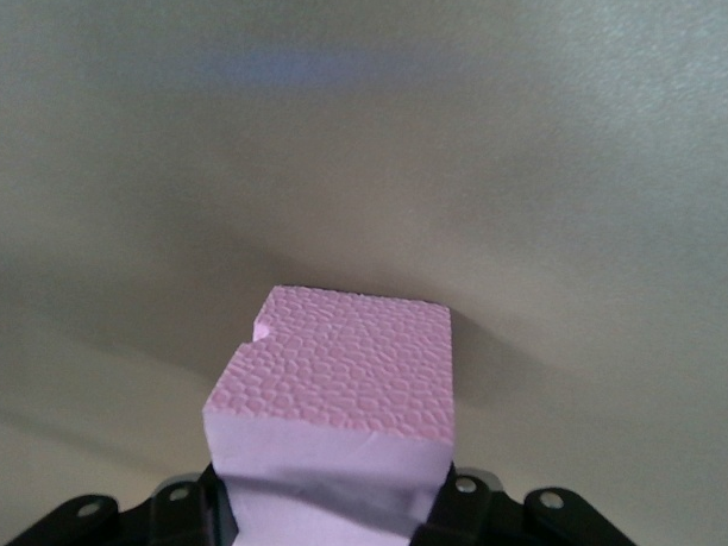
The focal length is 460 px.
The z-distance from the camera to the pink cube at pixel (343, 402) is 112 millimetres.
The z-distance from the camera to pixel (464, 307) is 149 millimetres.
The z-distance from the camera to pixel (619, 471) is 172 millimetres.
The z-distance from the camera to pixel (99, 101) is 137 millimetres.
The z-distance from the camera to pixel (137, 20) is 124 millimetres.
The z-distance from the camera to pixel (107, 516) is 103 millimetres.
